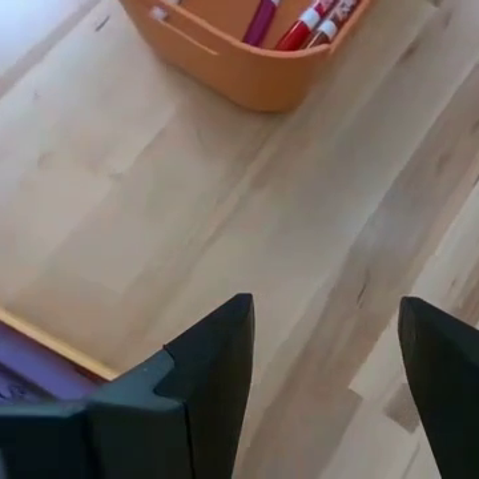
Q: Is it true that advancing the gripper 30 cm would make its fingertips overshoot the orange bin at column 264, row 77?
A: yep
Q: State which side of the image the orange bin at column 264, row 77 should be moved toward to align with the gripper.
A: right
